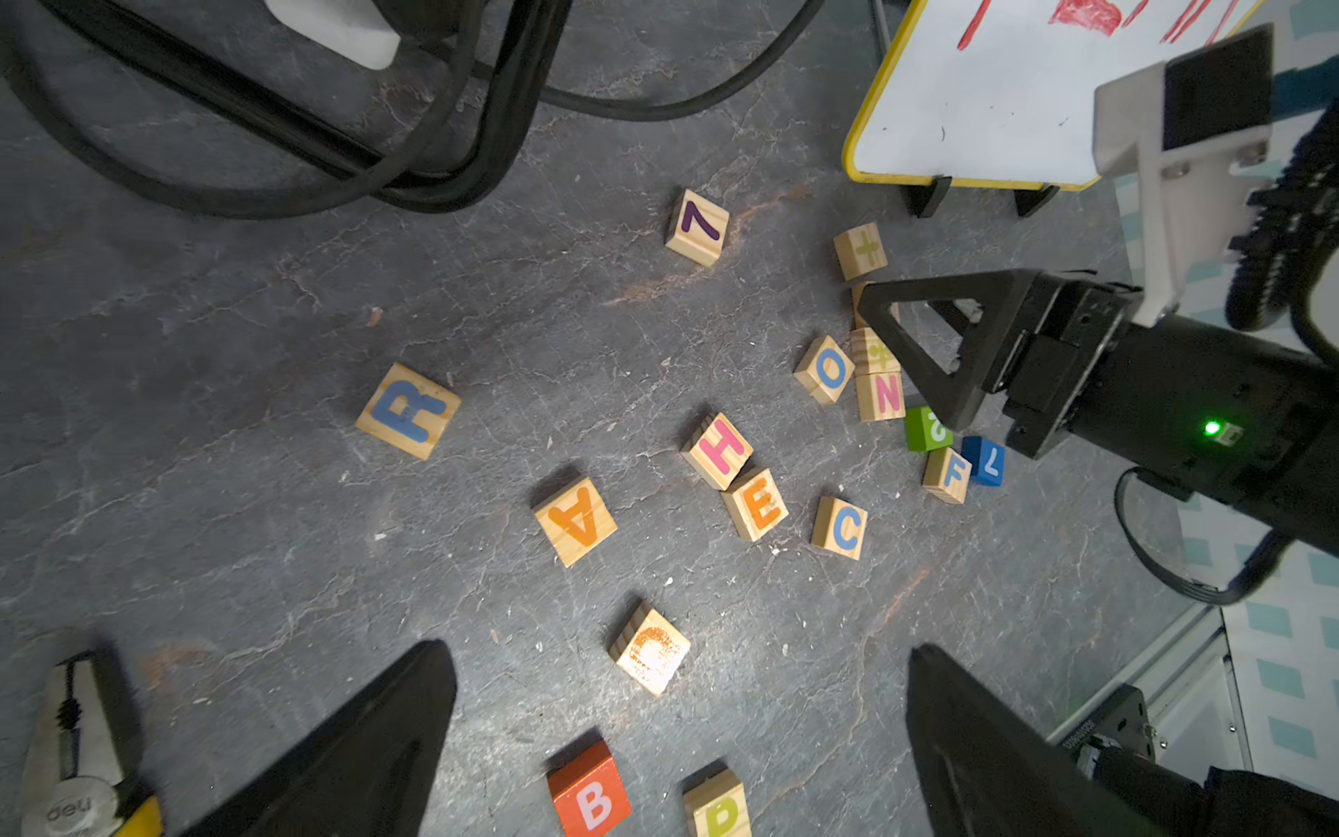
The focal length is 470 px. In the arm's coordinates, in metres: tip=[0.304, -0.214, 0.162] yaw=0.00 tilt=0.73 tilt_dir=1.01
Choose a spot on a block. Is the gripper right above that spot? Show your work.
Block: pixel (411, 408)
Spot straight below the gripper: (542, 556)
Gap right in the picture ≈ -0.059 m
Gap up in the picture ≈ 0.064 m
Picture right, in the arm's axes = (cos(yaw), sin(yaw)) = (cos(0.00), sin(0.00)) = (1.000, 0.000)
Picture up, in the arm's axes = (-sin(yaw), cos(yaw)) = (0.000, 1.000)
Move = gap right × picture right + gap up × picture up = -0.059 × (1.000, 0.000) + 0.064 × (0.000, 1.000) = (-0.059, 0.064) m
Goal = tip + move = (0.304, -0.214) + (-0.059, 0.064) = (0.245, -0.150) m
Distance to move = √((-0.059)² + 0.064²) = 0.087 m
Lined up (within 0.02 m)? 0.087 ≥ 0.02, so no
